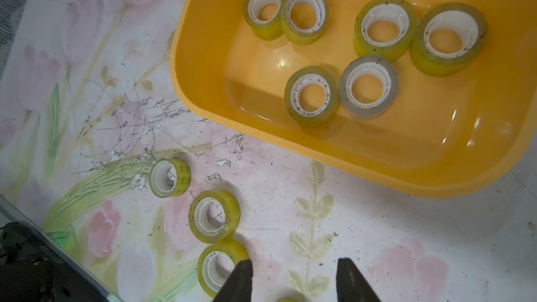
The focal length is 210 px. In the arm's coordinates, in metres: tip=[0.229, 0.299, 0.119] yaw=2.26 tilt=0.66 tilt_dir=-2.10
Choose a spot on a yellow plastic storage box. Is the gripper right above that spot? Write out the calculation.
Yellow plastic storage box: pixel (418, 160)
Spot straight below the gripper: (322, 227)
Offset right in the image ≈ 0.083 m
Offset up in the image ≈ 0.056 m
Image right, in the arm's axes = (cos(yaw), sin(yaw)) = (cos(2.26), sin(2.26)) = (-0.636, 0.772)
Image up, in the arm's axes = (-sin(yaw), cos(yaw)) = (-0.772, -0.636)
Move = offset right × image right + offset up × image up = 0.083 × (-0.636, 0.772) + 0.056 × (-0.772, -0.636) = (-0.096, 0.028) m
Target = tip + move = (0.229, 0.299) + (-0.096, 0.028) = (0.133, 0.327) m
Distance to move = √((-0.096)² + 0.028²) = 0.100 m
Lined up (within 0.02 m)? 0.100 ≥ 0.02, so no
